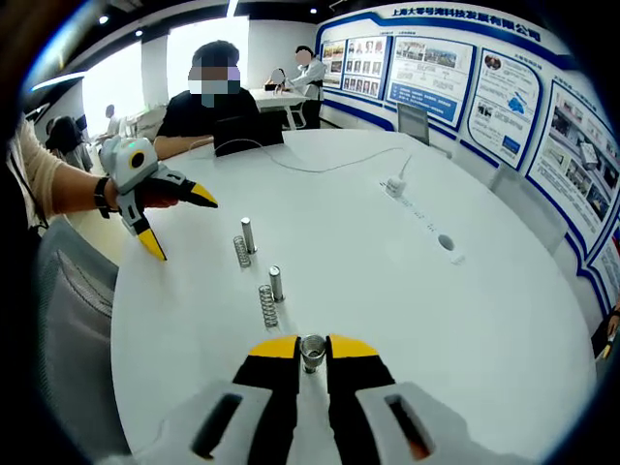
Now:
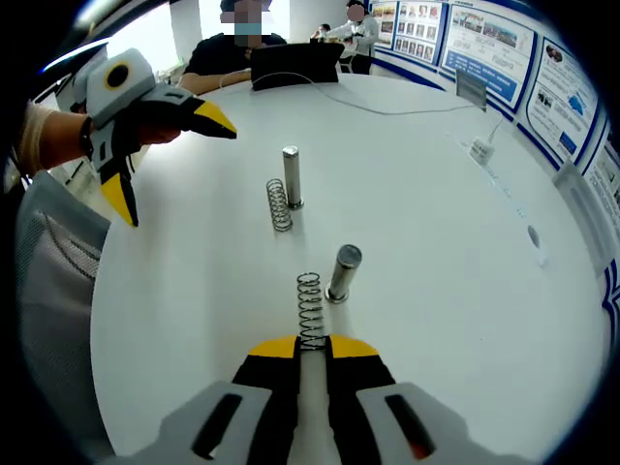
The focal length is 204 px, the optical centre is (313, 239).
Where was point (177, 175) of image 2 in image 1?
[170, 233]
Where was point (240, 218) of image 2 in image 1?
[219, 261]
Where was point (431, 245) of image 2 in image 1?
[339, 265]
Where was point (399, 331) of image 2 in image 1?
[318, 315]
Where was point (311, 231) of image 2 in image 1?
[262, 265]
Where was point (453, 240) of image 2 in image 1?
[357, 260]
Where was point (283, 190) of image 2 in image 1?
[243, 243]
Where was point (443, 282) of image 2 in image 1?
[348, 286]
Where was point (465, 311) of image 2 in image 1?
[367, 302]
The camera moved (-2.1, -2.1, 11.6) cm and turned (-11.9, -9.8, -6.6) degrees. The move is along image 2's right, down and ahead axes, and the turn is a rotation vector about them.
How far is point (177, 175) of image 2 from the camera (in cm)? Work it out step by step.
Same point in image 1: (170, 233)
Lens distortion: too large to triangulate
Estimated depth ≈ 21.0 cm
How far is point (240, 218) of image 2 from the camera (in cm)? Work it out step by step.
Same point in image 1: (219, 261)
Lens distortion: too large to triangulate
Estimated depth ≈ 17.2 cm
